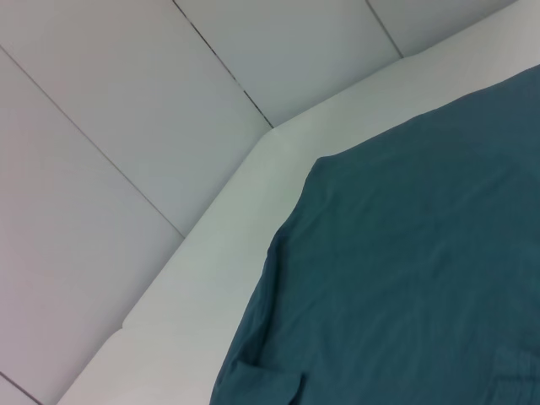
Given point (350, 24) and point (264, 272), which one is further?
point (350, 24)

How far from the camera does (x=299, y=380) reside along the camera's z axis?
1.440 feet

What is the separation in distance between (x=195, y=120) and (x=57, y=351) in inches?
20.51

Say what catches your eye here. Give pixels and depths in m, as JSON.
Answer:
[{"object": "shirt", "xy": [405, 278], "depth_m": 0.451}]

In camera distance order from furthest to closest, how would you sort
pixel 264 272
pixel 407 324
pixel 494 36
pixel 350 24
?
1. pixel 350 24
2. pixel 494 36
3. pixel 264 272
4. pixel 407 324

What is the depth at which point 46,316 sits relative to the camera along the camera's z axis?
825 millimetres

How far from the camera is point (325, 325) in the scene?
477 millimetres

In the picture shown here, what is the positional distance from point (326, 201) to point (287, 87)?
1.604ft

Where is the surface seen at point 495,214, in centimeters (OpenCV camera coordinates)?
(18.7, 0.8, 43.7)

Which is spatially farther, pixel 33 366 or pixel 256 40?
pixel 256 40

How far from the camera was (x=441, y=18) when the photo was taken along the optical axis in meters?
0.858

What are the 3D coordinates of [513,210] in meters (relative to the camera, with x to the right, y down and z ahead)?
(0.197, 0.004, 0.426)

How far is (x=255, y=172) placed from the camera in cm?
102.7

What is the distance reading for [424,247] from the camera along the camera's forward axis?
467mm

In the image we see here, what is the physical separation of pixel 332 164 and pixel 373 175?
12.5cm

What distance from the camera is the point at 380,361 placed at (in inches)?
15.51

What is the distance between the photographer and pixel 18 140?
2.773 feet

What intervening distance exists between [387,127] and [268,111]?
0.477 metres
